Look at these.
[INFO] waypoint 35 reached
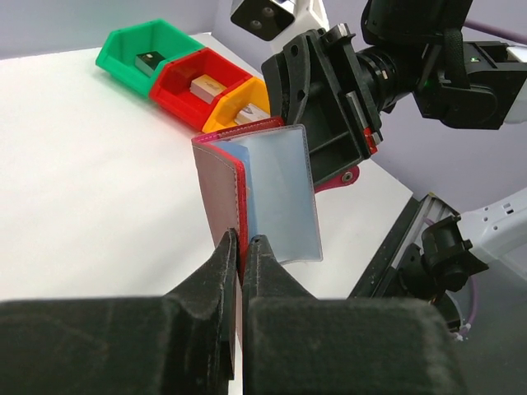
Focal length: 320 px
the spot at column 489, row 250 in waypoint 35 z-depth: 43 cm
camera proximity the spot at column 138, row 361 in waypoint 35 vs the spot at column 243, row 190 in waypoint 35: the spot at column 138, row 361 in waypoint 35
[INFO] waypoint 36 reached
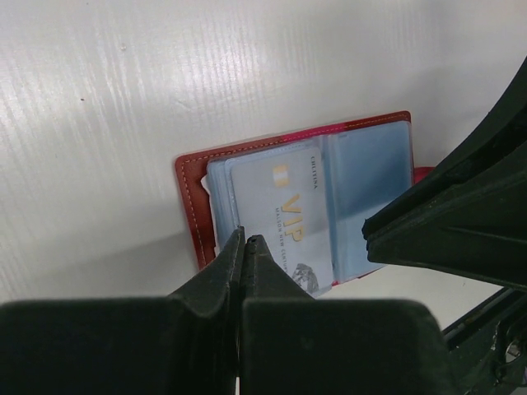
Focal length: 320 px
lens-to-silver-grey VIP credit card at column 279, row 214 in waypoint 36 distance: 17 cm
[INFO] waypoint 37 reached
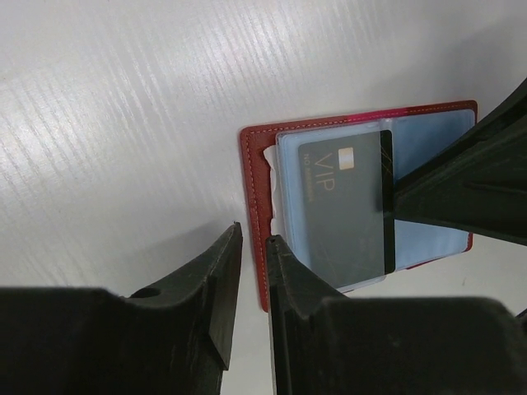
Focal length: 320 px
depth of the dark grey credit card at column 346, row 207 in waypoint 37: 17 cm
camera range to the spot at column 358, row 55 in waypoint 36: 19 cm
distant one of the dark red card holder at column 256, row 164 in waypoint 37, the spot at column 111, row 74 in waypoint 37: the dark red card holder at column 256, row 164 in waypoint 37
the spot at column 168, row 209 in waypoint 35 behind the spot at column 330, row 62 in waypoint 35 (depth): 25 cm
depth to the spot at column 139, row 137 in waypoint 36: 14 cm
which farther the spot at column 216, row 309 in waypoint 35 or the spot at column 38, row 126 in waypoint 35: the spot at column 38, row 126 in waypoint 35
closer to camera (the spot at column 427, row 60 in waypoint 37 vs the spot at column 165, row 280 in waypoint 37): the spot at column 165, row 280 in waypoint 37
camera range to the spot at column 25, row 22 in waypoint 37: 12 cm
